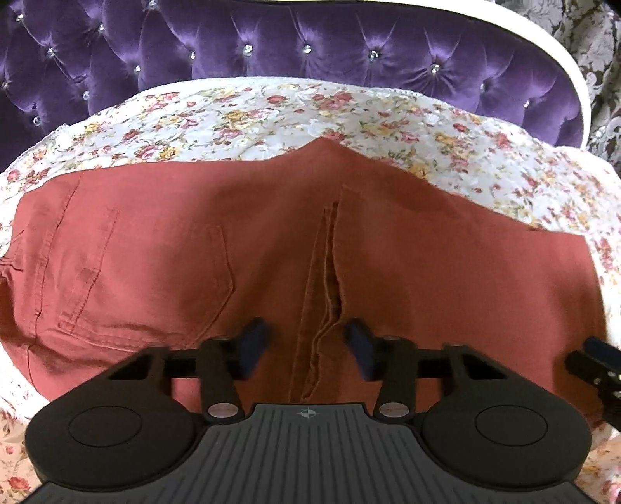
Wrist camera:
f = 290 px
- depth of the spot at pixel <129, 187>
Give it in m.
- 0.197 m
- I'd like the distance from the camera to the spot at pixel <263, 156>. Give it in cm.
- 25.1 cm
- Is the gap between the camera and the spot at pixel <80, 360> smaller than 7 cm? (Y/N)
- N
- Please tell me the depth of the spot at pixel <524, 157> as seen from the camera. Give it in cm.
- 31.1 cm
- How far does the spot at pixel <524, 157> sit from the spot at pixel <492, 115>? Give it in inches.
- 4.5 in
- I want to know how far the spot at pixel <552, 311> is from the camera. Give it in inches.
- 6.7 in
